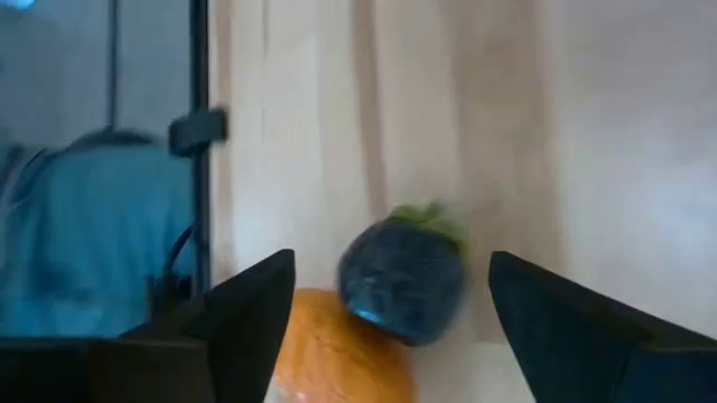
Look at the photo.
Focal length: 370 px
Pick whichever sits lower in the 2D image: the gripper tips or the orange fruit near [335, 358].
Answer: The orange fruit near [335, 358] is lower in the 2D image.
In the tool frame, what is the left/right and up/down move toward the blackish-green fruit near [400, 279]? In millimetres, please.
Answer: It's 6 mm to the right and 25 mm down.
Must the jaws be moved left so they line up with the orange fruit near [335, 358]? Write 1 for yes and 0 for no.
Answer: 1
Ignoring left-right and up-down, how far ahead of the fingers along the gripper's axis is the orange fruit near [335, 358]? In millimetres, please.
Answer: 32 mm or so.
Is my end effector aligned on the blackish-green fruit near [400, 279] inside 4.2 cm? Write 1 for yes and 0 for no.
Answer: 1
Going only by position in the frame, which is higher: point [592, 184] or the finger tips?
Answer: Point [592, 184] is higher in the frame.
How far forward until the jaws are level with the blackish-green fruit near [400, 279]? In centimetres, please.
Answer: 3.2 cm ahead.
